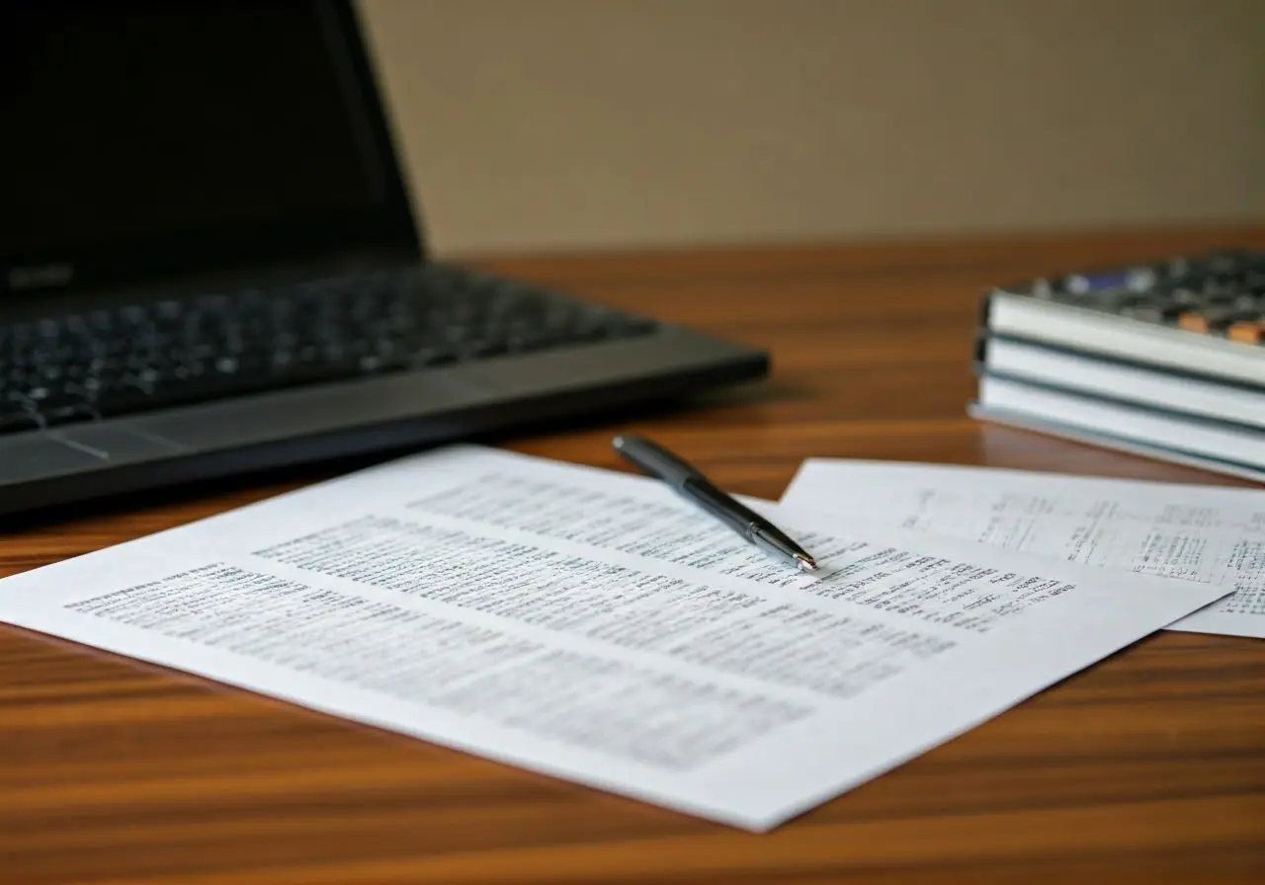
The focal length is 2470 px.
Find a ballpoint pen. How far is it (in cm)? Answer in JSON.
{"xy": [713, 500], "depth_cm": 84.9}
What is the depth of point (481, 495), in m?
0.88
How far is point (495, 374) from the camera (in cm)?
96.5
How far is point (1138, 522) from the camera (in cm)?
85.3
